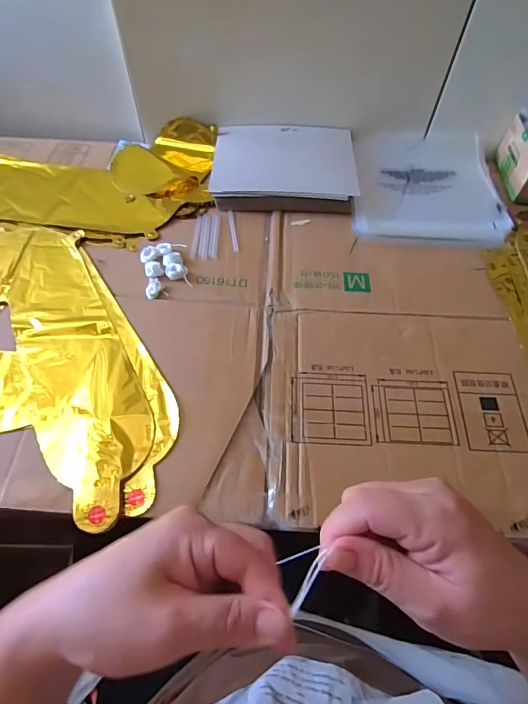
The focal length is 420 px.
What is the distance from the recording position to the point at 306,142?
66.2 cm

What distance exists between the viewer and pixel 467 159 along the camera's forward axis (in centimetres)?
67.4

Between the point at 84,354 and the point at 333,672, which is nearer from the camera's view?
the point at 333,672

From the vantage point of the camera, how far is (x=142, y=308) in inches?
19.83

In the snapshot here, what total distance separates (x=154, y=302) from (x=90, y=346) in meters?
0.091

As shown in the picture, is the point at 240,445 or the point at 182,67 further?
the point at 182,67

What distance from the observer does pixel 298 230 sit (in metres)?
0.589

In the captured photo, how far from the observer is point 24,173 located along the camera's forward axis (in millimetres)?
638

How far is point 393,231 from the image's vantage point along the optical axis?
58.4 cm

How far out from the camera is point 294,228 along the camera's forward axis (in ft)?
1.937

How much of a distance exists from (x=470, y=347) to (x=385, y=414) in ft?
0.465

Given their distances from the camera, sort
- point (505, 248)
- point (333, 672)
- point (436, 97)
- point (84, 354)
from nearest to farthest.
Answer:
1. point (333, 672)
2. point (84, 354)
3. point (505, 248)
4. point (436, 97)

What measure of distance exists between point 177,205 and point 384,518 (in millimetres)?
530

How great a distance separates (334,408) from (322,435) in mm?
34

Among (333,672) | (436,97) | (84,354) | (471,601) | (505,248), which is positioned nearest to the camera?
(471,601)

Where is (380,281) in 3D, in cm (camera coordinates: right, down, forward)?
(15.0, -9.1, 53.6)

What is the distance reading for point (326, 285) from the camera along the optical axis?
53.4cm

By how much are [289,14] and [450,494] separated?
721 mm

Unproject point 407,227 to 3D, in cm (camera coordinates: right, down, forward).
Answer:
(20.3, -17.6, 58.8)

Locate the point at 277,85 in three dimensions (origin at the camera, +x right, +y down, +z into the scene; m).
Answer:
(0.023, -0.445, 0.697)

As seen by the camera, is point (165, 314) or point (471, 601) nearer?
point (471, 601)

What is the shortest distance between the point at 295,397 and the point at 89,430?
0.213 meters

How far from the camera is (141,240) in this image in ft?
1.867
